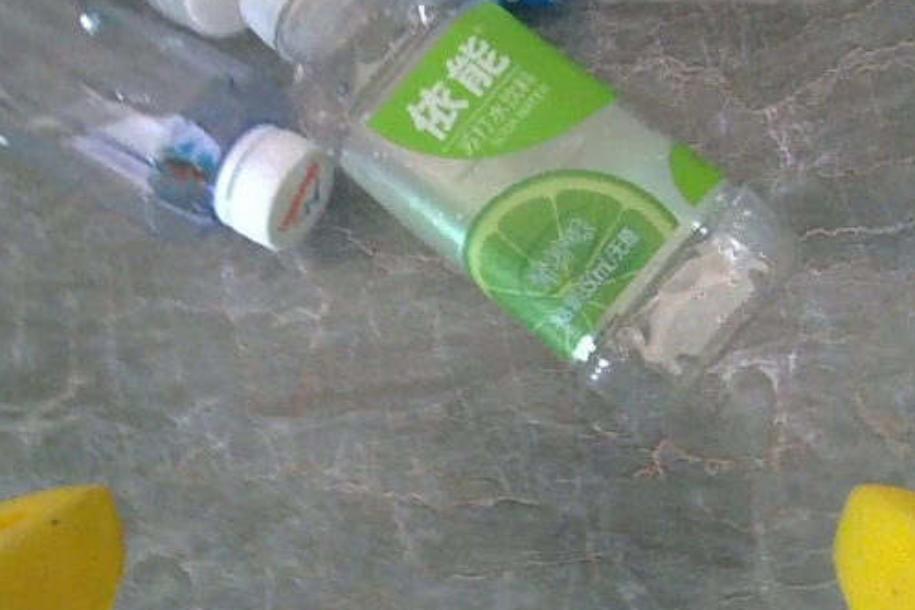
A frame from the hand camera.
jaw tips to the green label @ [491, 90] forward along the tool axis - 9.6 cm.
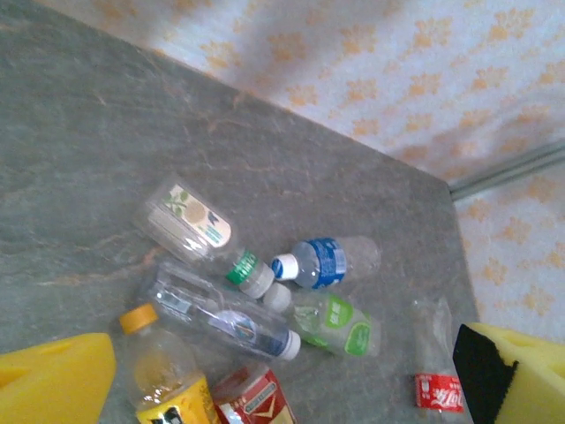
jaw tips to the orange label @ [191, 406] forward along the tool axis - 11.9 cm.
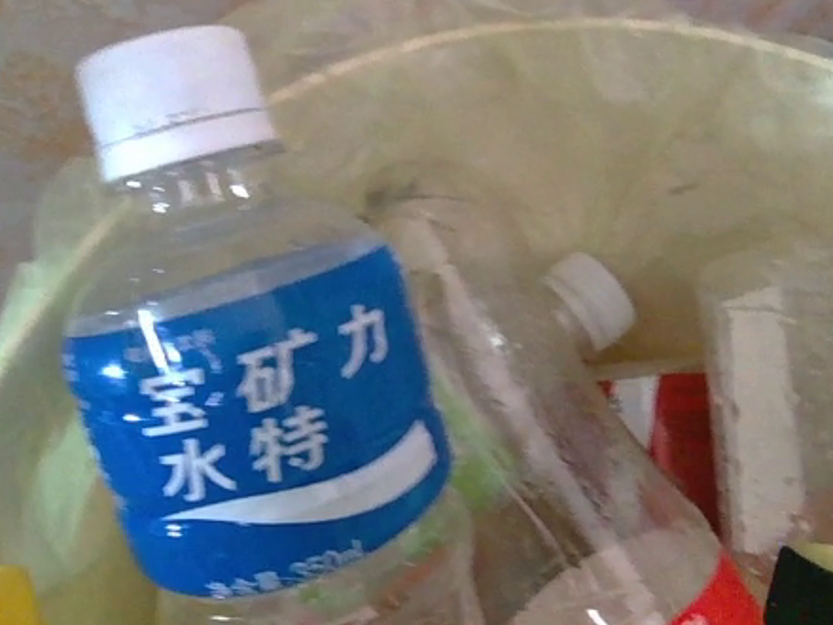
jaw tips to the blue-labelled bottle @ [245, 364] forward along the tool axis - 3.4 cm.
